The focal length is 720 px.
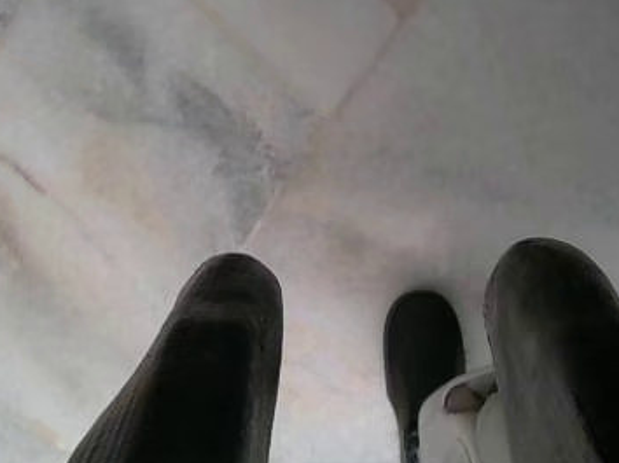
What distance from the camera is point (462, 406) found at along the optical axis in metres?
0.36

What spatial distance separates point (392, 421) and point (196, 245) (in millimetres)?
239

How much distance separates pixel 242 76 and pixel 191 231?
146mm

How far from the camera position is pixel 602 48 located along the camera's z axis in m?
0.63

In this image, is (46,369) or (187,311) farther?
(46,369)

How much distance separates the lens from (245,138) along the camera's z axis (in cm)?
64.8

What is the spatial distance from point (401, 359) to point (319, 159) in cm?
19.0

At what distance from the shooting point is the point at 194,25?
650 mm

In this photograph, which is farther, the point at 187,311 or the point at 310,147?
the point at 310,147

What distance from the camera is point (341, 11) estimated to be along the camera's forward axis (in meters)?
0.64

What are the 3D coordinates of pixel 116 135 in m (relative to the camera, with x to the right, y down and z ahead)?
(-0.173, -0.086, 0.655)

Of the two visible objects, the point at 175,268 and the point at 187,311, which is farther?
the point at 175,268

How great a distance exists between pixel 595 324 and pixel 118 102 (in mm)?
625

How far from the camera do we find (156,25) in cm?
65.2

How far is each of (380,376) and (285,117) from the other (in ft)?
0.81

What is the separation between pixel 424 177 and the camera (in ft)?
2.10

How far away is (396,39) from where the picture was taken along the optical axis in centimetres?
63.9

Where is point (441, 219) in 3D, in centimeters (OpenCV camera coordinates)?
(11.8, -1.1, 64.1)

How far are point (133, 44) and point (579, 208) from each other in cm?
42.5

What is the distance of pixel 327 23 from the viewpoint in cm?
64.2

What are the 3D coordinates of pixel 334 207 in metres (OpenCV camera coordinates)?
(0.023, -0.022, 0.645)
